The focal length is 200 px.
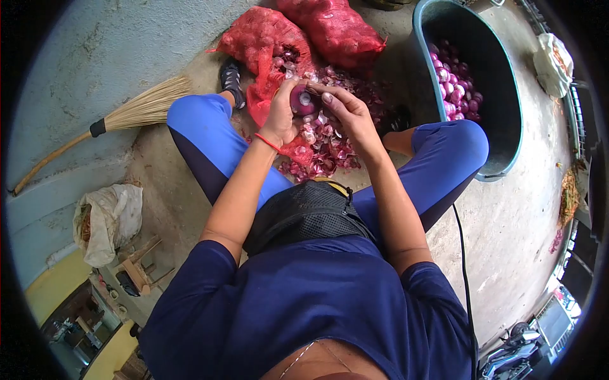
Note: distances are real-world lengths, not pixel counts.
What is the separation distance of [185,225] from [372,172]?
1008mm

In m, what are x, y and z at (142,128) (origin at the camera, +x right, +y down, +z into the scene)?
(-0.914, -0.348, 0.767)

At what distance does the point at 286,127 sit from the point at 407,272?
290 millimetres

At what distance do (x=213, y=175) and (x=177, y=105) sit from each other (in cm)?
16.6

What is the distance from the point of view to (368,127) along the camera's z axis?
275 millimetres

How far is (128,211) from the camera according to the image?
30.63 inches

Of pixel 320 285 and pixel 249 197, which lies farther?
pixel 249 197

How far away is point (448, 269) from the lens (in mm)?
850

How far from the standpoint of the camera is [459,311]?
0.446ft

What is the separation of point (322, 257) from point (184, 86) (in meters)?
0.948

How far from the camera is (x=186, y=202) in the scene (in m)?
0.876

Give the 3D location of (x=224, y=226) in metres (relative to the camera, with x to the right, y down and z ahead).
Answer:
(-0.141, 0.062, 0.316)

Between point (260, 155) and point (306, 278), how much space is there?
0.200m

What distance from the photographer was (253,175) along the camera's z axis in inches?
12.45

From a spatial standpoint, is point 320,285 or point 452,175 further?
point 452,175

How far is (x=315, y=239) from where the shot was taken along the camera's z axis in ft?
1.018

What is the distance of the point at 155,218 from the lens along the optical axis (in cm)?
90.2

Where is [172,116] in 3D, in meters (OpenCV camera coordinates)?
(-0.256, -0.143, 0.292)

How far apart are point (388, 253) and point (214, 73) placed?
3.136 ft

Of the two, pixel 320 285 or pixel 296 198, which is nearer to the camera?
pixel 320 285

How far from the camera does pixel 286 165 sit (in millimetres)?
782
